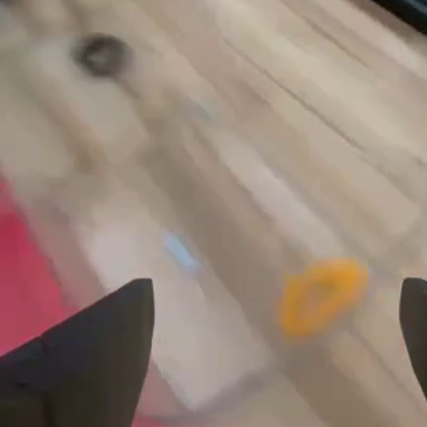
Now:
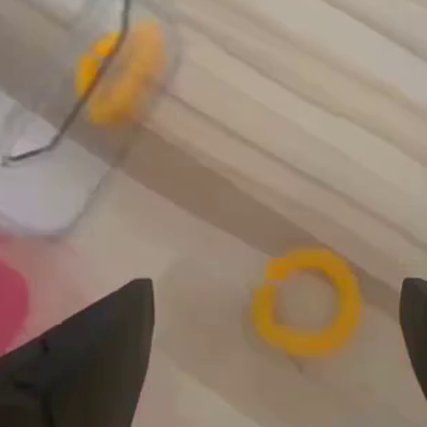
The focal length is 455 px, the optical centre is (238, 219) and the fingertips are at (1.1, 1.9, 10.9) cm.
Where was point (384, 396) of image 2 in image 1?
out of view
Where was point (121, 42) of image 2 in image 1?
[328, 278]
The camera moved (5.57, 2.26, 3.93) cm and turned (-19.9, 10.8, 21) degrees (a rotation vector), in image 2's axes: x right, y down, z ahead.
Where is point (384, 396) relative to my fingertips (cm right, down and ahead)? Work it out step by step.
Match in image 1: out of view, so can't triangulate
Depth by eye: about 22.7 cm
Right of the camera = (x - centre x) * depth / focal length = (384 - 238) * 22.7 / 455 = 7.3 cm
Down from the camera = (y - centre y) * depth / focal length = (396 - 219) * 22.7 / 455 = 8.8 cm
From the fingertips = (right, down, depth) - fingertips = (7.3, 8.8, 22.7) - (1.1, 1.9, 10.9) = (6.2, 6.9, 11.8) cm
Would the fingertips close on that exact spot? no
